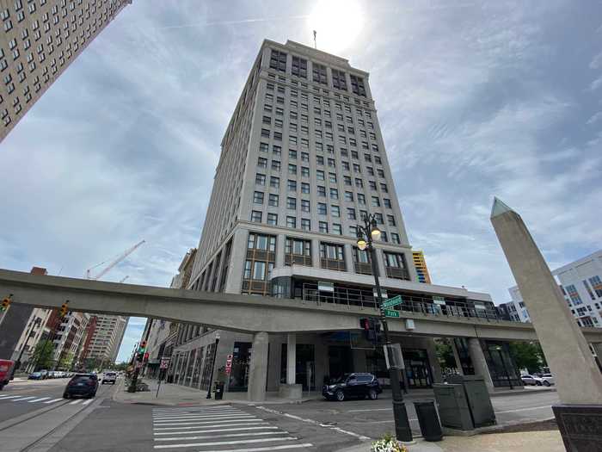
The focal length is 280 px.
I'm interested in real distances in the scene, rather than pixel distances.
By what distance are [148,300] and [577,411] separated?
21965 millimetres

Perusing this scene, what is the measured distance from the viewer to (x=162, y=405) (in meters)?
18.1

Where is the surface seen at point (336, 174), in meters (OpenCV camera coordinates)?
(6.12, -8.85, 48.31)

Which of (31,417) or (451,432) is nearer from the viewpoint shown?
(451,432)

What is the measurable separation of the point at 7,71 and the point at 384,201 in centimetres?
7017

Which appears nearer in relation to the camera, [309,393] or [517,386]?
[309,393]

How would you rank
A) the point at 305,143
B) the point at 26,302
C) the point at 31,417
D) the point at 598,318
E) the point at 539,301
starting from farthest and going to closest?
the point at 598,318 → the point at 305,143 → the point at 26,302 → the point at 31,417 → the point at 539,301

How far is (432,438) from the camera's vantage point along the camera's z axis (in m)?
8.62

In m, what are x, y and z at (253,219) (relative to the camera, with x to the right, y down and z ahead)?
(-6.65, -0.96, 39.25)

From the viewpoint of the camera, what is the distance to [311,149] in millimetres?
49000

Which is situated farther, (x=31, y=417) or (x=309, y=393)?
(x=309, y=393)

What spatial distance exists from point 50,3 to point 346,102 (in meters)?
61.3

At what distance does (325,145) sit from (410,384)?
38915 millimetres

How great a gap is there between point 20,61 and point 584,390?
81814mm

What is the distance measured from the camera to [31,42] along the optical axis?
177 ft

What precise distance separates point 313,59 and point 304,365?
208 ft

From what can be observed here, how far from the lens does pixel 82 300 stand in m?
19.2

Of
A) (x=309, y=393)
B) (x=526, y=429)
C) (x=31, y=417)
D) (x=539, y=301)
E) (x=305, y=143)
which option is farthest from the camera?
(x=305, y=143)

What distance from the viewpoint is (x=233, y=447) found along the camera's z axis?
7812 mm

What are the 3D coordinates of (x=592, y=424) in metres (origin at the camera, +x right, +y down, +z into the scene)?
(5.58, 3.78, 5.39)

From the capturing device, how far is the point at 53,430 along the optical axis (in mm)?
9156

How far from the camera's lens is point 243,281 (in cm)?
3416

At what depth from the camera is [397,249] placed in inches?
1722
